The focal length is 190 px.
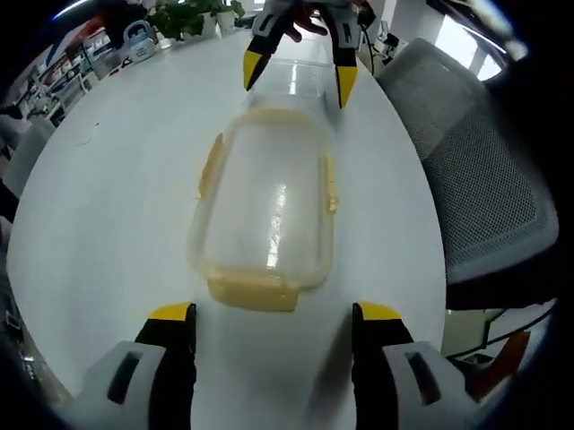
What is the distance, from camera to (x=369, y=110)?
232 mm

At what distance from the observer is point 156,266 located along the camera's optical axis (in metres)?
0.133

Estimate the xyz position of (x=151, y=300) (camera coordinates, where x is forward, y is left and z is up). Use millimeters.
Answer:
(121, 113, -71)

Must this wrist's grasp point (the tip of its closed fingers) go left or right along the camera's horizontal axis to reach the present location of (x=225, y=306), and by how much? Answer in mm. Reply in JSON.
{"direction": "left", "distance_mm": 41}

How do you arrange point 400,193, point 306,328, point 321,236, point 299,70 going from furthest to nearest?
point 299,70, point 400,193, point 321,236, point 306,328

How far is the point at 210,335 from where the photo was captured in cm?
11.5

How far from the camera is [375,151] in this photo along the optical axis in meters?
0.195

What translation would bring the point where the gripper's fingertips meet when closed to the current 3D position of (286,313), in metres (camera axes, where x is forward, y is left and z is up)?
(0.001, -0.004, -0.020)

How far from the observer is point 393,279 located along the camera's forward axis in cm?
13.7

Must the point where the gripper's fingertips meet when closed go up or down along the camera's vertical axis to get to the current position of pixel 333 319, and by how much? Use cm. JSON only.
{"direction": "down", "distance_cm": 2.6}

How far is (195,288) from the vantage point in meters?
0.129

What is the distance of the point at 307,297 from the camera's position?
0.131m

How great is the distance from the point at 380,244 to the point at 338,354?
3.89 inches

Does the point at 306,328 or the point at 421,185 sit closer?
the point at 306,328

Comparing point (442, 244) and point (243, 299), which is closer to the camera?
point (243, 299)

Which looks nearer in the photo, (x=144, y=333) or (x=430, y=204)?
(x=144, y=333)

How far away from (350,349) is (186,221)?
17.3 centimetres

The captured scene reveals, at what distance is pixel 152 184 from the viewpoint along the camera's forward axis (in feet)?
0.545

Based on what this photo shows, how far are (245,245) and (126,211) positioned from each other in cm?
14.3

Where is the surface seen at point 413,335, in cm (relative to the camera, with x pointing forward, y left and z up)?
(11.5, -11.5, -10.6)

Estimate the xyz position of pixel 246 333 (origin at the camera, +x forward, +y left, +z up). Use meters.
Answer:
(0.118, 0.028, -0.085)

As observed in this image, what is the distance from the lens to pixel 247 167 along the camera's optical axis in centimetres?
17.6

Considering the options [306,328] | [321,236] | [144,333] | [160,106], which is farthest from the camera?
[160,106]

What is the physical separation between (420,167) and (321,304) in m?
0.203

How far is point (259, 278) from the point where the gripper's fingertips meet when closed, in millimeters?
20

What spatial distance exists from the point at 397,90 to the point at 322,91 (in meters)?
0.182

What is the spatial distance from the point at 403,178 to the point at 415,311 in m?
0.141
